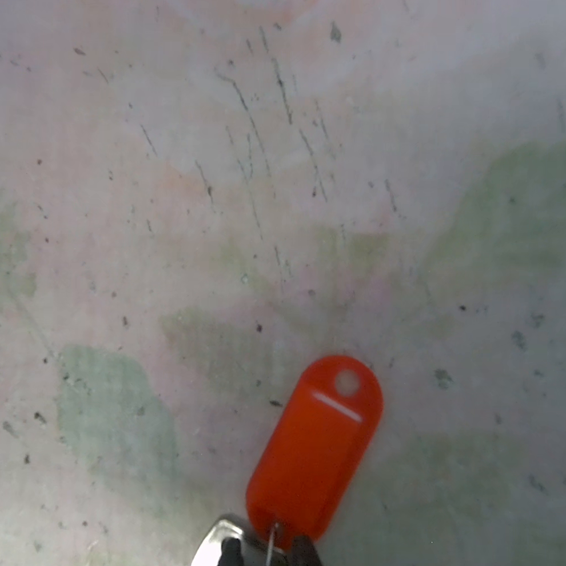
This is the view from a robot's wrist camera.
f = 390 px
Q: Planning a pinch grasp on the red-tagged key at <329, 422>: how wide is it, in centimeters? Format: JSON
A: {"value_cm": 2.2}
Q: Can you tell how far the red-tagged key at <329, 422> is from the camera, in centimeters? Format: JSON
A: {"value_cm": 9.5}
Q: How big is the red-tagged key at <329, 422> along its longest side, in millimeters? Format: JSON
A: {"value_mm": 44}
